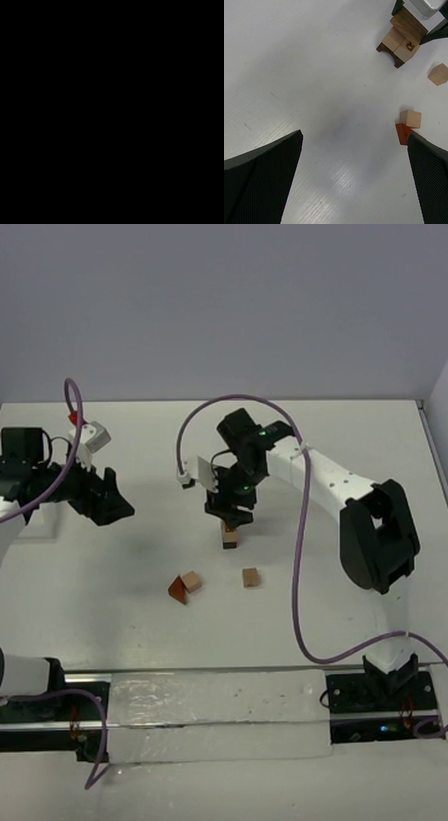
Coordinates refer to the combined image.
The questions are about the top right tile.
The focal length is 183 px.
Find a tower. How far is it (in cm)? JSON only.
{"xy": [401, 42], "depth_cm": 31.2}
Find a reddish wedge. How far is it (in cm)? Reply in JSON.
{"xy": [402, 134], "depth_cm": 34.2}
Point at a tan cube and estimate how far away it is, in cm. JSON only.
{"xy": [410, 118], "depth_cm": 33.7}
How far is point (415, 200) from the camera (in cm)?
35.2
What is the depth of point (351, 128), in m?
0.34
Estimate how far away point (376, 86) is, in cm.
35.8
